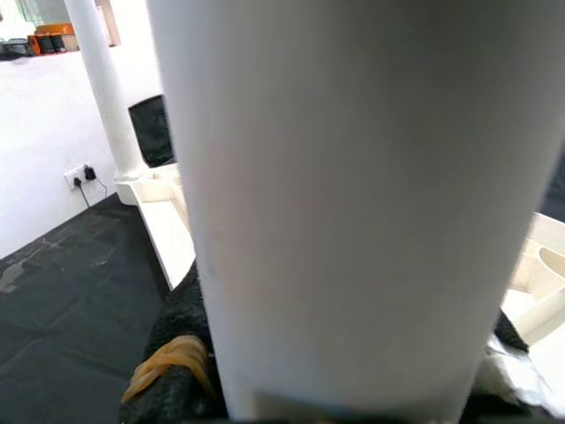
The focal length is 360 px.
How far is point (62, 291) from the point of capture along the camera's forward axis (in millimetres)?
332

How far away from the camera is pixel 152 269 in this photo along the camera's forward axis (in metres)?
0.356

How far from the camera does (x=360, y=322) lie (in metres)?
0.053

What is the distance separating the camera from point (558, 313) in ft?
0.889

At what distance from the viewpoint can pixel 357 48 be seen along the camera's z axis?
0.039 meters

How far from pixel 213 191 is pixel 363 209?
0.021m

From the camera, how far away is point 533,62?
0.132 ft

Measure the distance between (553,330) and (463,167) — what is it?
29.4cm

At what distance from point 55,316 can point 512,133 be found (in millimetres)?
360

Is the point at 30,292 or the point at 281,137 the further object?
the point at 30,292

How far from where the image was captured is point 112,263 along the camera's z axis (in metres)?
0.367

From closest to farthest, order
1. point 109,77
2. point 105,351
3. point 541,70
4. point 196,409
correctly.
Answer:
1. point 541,70
2. point 196,409
3. point 105,351
4. point 109,77

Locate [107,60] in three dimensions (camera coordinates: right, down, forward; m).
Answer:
(-0.209, -0.172, 0.419)

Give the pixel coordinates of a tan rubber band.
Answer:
[169, 361]

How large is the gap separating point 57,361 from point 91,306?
5.7 centimetres

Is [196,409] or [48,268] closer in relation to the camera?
[196,409]

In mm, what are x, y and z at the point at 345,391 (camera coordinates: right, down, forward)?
(11, 32, 60)

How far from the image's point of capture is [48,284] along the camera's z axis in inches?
13.42
